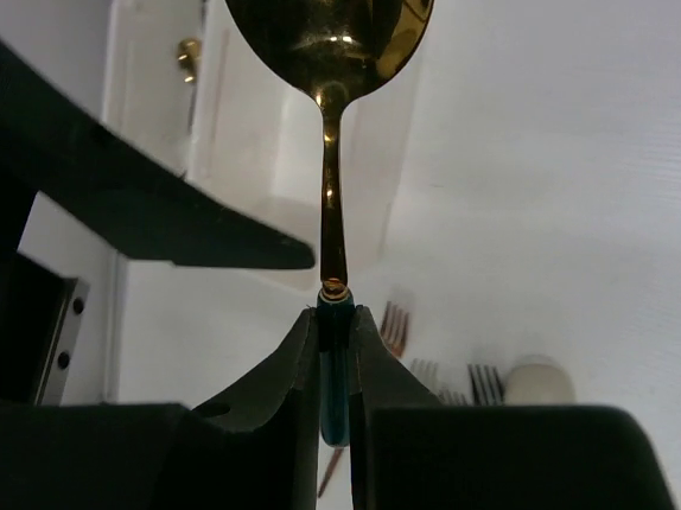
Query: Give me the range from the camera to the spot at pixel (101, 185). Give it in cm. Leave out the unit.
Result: 13.7
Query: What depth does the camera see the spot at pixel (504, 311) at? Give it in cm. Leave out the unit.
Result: 33.0
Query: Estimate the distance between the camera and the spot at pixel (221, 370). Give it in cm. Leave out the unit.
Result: 50.6
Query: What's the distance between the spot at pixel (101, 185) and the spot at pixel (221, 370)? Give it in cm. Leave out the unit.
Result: 40.1
